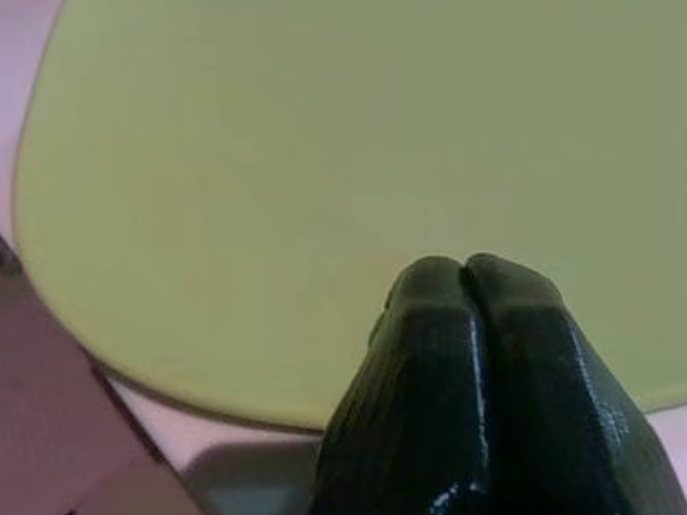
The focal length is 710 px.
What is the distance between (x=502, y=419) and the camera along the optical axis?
0.06 meters

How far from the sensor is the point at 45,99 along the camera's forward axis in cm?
17.7

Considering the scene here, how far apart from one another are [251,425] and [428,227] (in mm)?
44

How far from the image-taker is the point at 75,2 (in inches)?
7.47

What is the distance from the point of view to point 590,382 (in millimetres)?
67

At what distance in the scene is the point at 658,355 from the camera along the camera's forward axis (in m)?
0.10

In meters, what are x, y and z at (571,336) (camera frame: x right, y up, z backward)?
(0.024, -0.008, -0.072)

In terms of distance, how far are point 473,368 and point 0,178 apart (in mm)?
168

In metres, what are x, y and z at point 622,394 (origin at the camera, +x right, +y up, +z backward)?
(0.030, -0.015, -0.074)

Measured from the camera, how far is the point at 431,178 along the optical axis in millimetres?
125

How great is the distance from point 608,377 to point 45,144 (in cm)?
14.3

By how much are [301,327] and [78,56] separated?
0.11 meters

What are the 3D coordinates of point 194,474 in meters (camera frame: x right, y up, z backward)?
(-0.023, -0.034, -0.114)

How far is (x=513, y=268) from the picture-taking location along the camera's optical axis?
0.09m

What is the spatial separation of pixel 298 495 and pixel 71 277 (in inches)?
2.57

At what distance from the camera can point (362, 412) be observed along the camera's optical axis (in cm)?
7.0

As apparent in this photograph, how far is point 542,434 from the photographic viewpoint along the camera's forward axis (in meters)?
0.06
